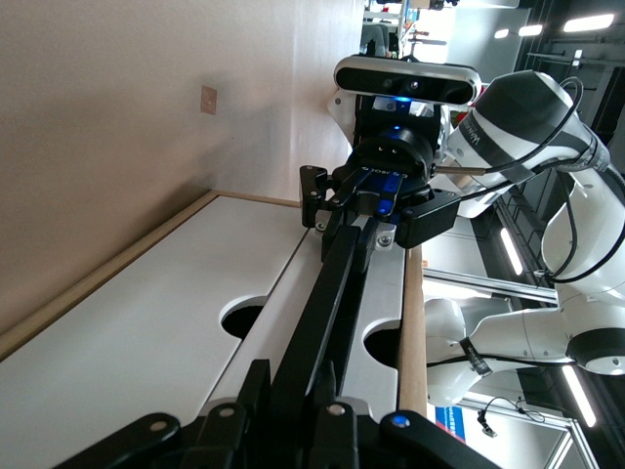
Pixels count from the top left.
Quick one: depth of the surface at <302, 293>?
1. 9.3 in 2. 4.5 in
1

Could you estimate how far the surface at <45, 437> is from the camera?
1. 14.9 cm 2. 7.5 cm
1

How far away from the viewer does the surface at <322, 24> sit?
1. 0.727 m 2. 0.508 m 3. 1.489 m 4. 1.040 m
1

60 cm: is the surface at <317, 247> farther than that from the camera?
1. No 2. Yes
1

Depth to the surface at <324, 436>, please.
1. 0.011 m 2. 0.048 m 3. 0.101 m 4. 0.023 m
3

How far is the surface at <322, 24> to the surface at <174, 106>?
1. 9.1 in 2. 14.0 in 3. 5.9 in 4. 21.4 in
4

